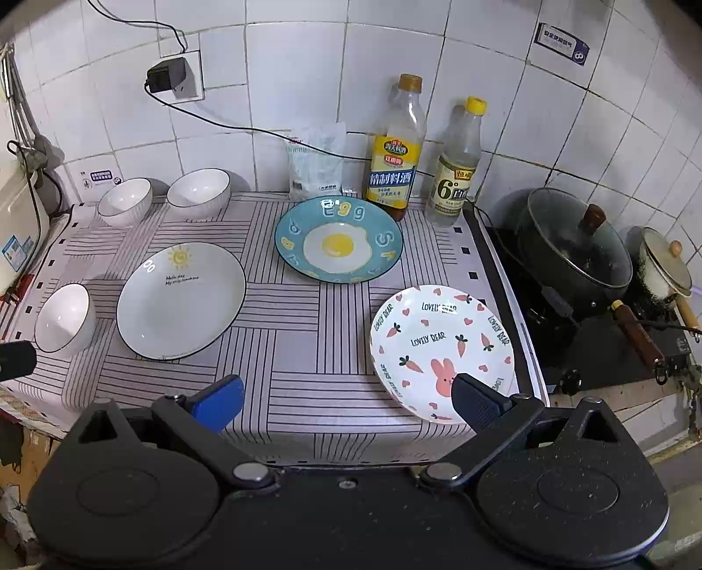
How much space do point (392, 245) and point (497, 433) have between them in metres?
0.458

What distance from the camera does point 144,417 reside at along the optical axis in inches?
3.03

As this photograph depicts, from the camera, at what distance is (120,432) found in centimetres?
6.1

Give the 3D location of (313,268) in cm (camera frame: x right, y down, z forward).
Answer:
(-5.3, -5.1, 48.2)

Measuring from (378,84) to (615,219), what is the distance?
71.5 cm

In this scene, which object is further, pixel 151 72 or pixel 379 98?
pixel 379 98

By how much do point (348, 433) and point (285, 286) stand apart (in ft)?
0.738

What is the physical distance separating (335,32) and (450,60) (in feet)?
0.605

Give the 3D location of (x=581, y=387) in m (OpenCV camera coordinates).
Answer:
(0.440, 0.161, 0.496)

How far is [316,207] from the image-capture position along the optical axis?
54.3cm

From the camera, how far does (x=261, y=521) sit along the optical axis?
0.144 ft

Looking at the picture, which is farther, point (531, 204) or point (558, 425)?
point (531, 204)

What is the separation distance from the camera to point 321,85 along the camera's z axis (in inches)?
17.30

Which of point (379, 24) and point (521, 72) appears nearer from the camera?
point (379, 24)

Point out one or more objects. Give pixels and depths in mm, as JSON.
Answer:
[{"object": "bunny plate", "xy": [441, 351], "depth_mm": 420}, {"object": "bag", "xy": [316, 162], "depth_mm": 510}, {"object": "lidded pot", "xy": [575, 250], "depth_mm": 478}]

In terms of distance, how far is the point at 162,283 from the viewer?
44.4cm

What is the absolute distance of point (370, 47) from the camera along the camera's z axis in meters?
0.387

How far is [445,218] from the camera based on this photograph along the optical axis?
560mm
